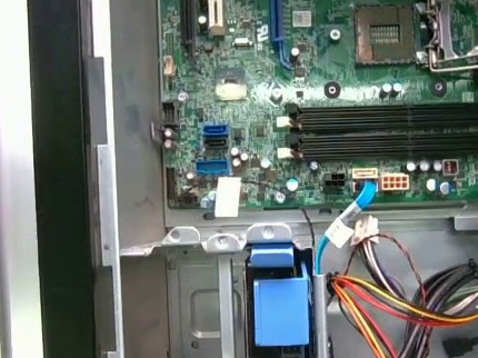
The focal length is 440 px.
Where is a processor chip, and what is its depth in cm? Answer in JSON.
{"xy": [385, 27], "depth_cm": 30.8}
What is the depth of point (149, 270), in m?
0.284
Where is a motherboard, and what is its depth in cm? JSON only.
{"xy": [302, 89], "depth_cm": 31.0}
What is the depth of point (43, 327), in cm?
15.6
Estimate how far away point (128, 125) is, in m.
0.253
